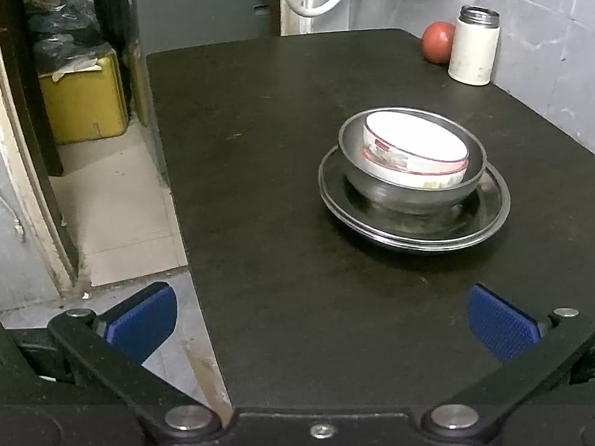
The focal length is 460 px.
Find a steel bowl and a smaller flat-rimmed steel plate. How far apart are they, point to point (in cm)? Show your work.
Steel bowl: pixel (400, 198), depth ≈ 33.4 cm
Smaller flat-rimmed steel plate: pixel (460, 226), depth ≈ 35.1 cm
Gap in the image plane ≈ 5.8 cm
Depth gap = 35.1 - 33.4 = 1.7 cm
Total distance = √(gap in the image plane² + depth gap²) = √(5.8² + 1.7²) = 6.0 cm
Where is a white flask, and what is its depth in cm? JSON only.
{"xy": [477, 28], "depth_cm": 59.3}
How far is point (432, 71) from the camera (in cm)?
67.0
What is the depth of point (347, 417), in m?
0.058
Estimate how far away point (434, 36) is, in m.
0.668
